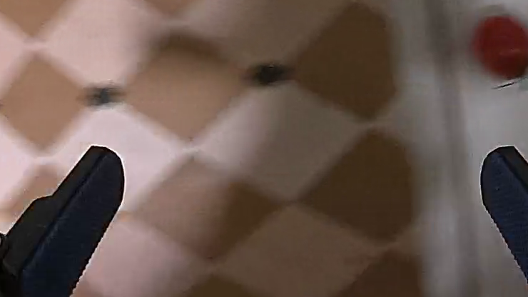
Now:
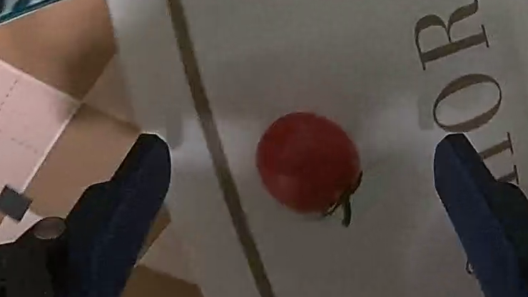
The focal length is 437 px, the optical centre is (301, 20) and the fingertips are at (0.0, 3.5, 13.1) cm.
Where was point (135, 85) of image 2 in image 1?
out of view
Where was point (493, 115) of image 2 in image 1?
out of view
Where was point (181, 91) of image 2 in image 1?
out of view
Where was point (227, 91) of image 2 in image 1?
[451, 1]
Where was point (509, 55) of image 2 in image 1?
out of view
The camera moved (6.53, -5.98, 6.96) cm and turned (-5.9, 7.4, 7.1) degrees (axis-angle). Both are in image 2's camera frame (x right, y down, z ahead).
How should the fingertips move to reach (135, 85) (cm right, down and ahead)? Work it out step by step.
Match in image 1: out of view, so can't triangulate
Estimated depth ≈ 13.5 cm
Right of the camera ≈ -5.4 cm
Down from the camera ≈ 2.1 cm
From the fingertips = (right, down, depth) - fingertips = (-5.4, 2.1, 13.5) - (0.0, 3.5, 13.1) = (-5.4, -1.4, 0.4) cm
If I closed now, would that point be between the fingertips? no
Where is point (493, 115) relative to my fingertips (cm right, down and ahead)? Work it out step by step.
Match in image 1: out of view, so can't triangulate
Estimated depth ≈ 14.7 cm
Right of the camera ≈ 7.1 cm
Down from the camera ≈ 3.5 cm
From the fingertips = (right, down, depth) - fingertips = (7.1, 3.5, 14.7) - (0.0, 3.5, 13.1) = (7.1, 0.0, 1.6) cm
If I closed now, would that point be between the fingertips? no
